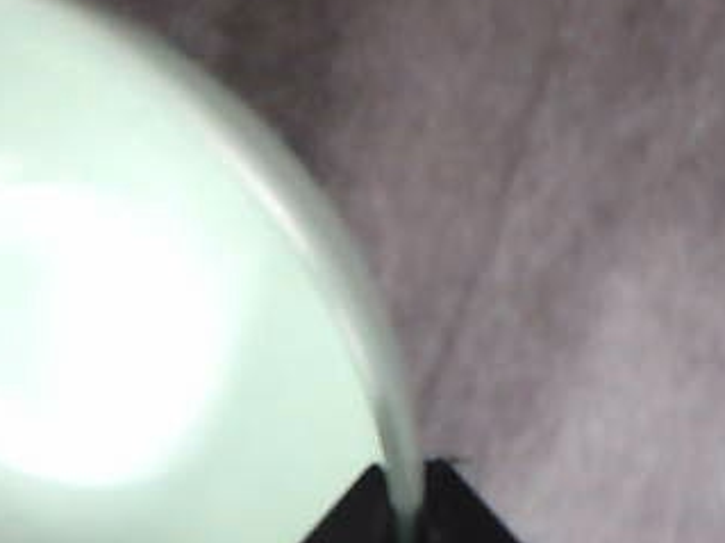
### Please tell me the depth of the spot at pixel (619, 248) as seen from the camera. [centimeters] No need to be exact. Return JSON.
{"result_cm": 16}

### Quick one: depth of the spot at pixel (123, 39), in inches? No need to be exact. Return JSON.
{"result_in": 4}

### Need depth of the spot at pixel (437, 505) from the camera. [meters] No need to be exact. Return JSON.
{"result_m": 0.11}

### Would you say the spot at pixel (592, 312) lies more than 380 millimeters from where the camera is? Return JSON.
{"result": false}

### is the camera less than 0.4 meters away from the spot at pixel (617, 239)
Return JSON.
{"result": true}

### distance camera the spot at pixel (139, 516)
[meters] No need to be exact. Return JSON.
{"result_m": 0.17}

